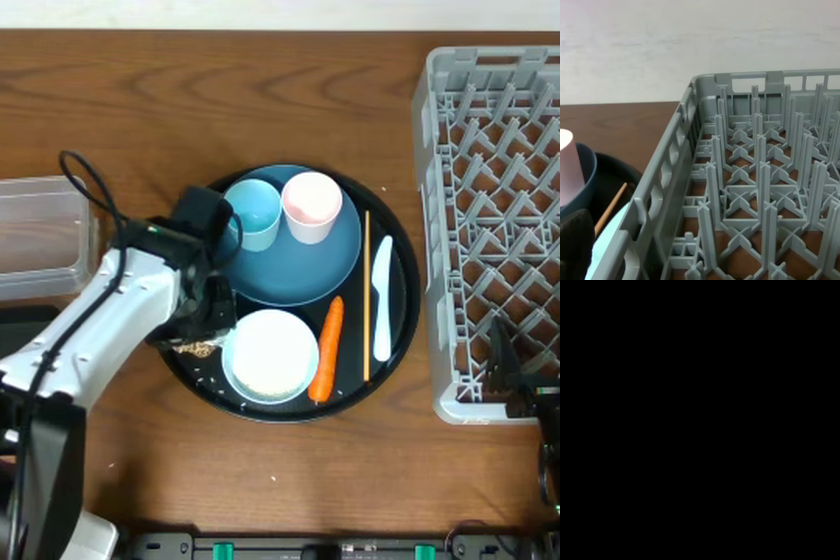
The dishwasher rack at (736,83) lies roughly 42.2 cm from the fingertips.
